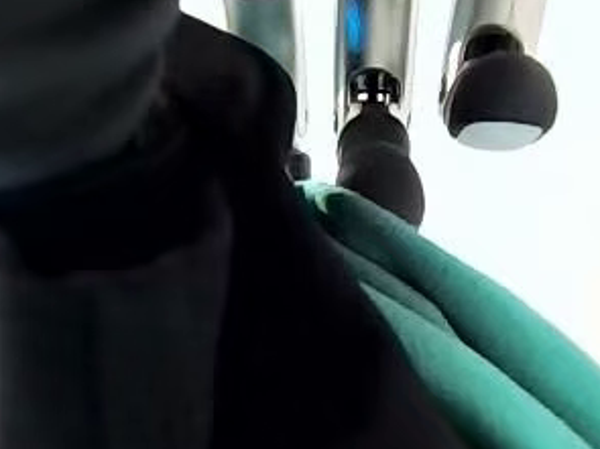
the spot at pixel (175, 35) depth from viewpoint: 91 millimetres
line length the spot at pixel (88, 161) to the spot at pixel (519, 131): 78 millimetres
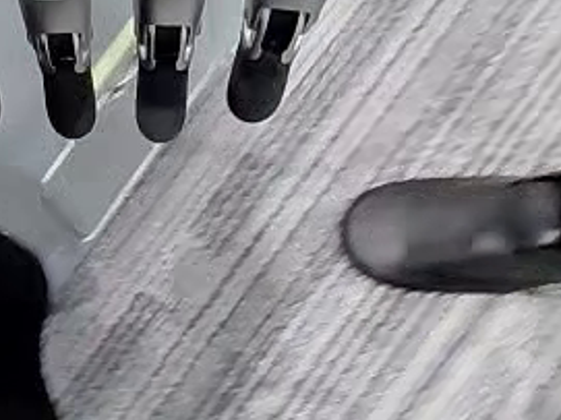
the spot at pixel (384, 187) depth from viewpoint: 422 millimetres
line length the spot at pixel (530, 319) to the spot at pixel (384, 187): 109 millimetres
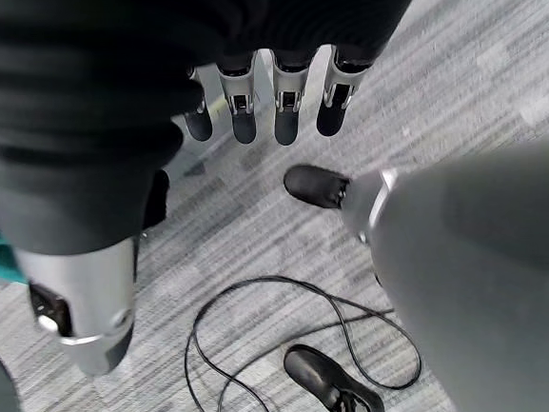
the spot at pixel (542, 400) depth from viewpoint: 89 millimetres
line length the spot at pixel (323, 5) to the spot at pixel (521, 174): 97 millimetres
